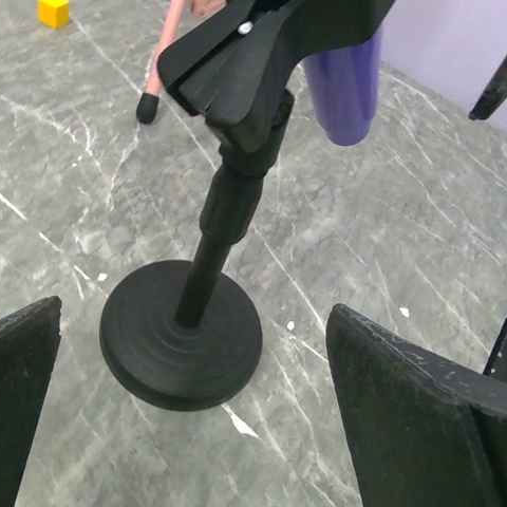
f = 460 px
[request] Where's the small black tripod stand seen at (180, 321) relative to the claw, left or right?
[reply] left
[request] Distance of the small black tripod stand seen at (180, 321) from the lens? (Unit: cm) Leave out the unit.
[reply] 29.7
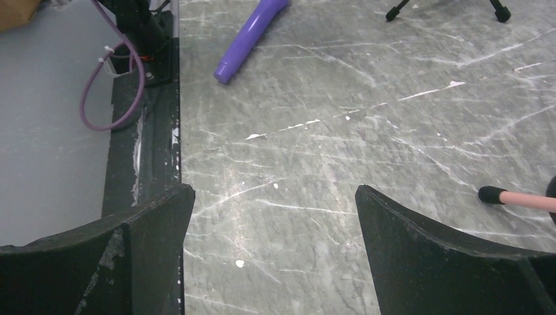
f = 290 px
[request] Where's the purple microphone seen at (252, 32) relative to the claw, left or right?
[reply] left
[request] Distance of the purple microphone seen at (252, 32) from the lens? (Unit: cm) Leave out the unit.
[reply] 48.8
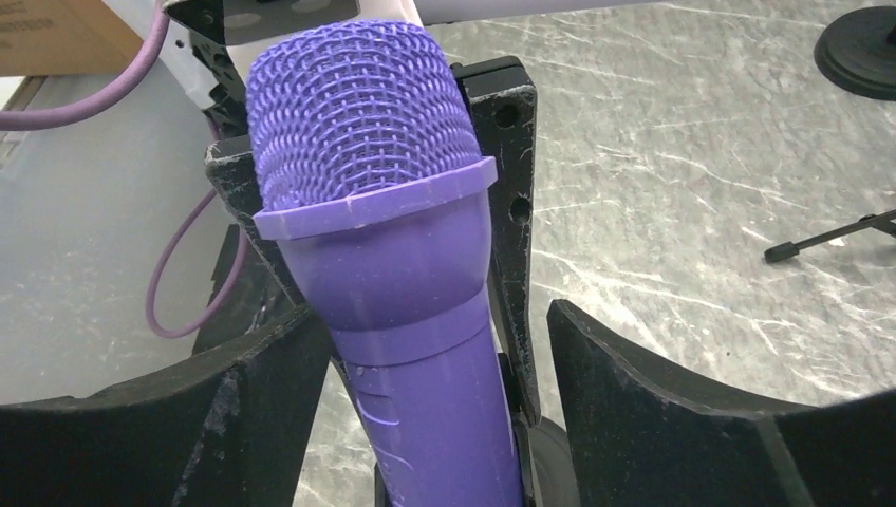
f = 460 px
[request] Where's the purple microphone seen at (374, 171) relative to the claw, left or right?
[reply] left
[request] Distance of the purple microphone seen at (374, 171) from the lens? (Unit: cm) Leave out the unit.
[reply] 9.9
